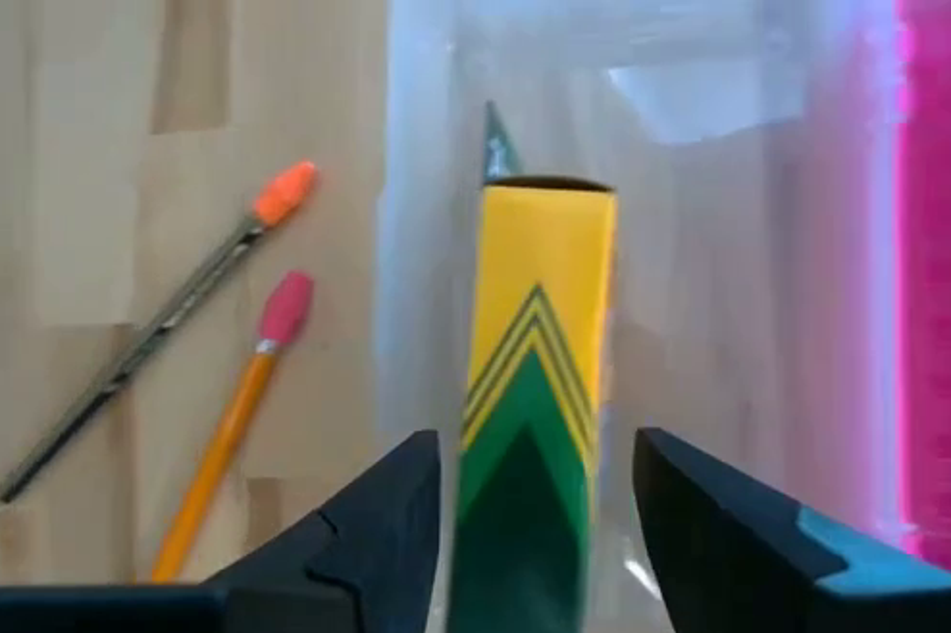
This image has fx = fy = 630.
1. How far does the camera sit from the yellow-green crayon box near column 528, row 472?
4.1 inches
